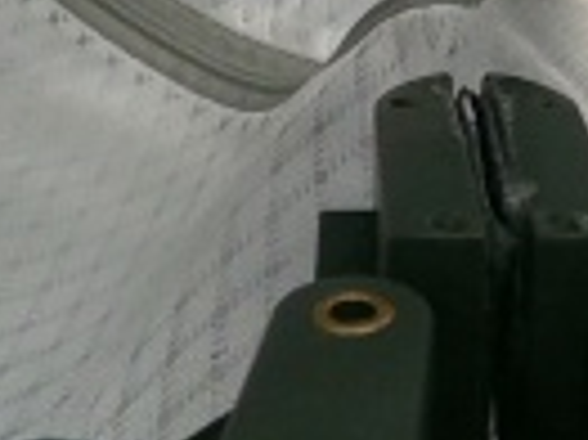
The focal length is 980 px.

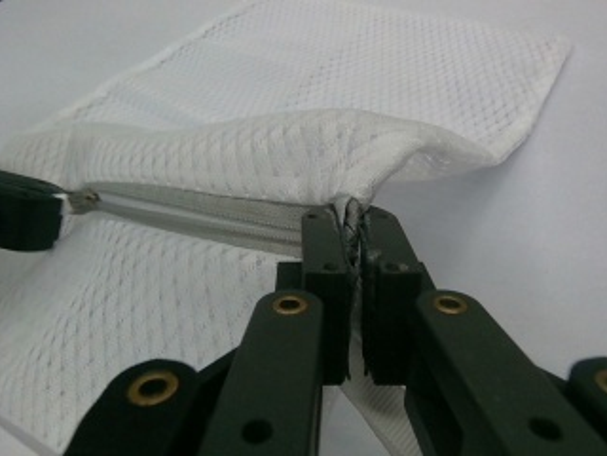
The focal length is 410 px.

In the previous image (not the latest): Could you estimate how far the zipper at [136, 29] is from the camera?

19.2 cm

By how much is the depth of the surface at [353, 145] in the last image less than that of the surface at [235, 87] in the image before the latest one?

4.2 cm

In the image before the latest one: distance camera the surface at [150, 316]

15.9 cm

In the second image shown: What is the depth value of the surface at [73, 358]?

16.8 cm

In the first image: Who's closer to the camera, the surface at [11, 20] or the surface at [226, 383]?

The surface at [226, 383]

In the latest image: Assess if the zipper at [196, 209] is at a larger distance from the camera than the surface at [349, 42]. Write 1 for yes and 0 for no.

0

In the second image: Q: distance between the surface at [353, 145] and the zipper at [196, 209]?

6.8 cm

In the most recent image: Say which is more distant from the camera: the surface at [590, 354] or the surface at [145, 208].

The surface at [145, 208]

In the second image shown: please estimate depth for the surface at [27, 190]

15.7 cm

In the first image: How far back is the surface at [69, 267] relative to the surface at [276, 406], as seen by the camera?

10.5 cm

